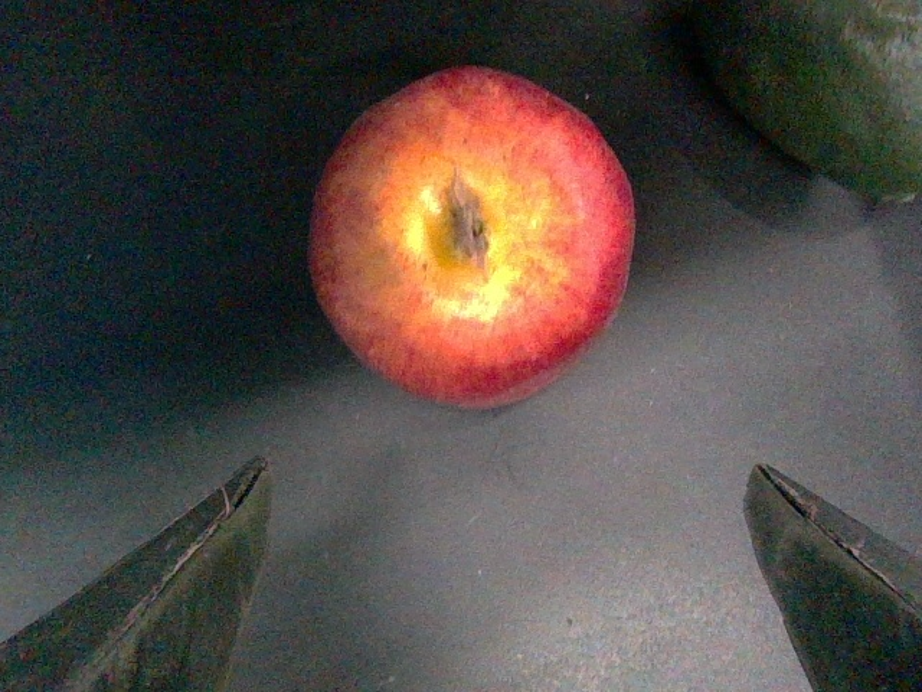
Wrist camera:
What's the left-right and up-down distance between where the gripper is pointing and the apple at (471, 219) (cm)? 0.6 cm left, 3.8 cm up.
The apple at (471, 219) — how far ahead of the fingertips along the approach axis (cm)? 2.9 cm.
